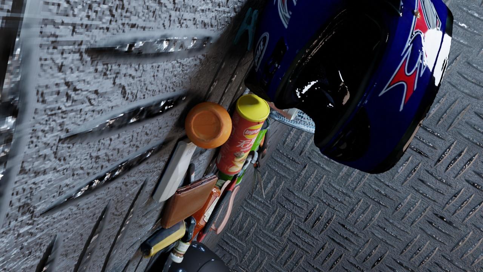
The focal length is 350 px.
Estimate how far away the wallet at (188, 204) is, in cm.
72.2
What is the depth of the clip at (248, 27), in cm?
47.9
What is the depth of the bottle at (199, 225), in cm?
86.2
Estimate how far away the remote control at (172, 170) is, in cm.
56.2
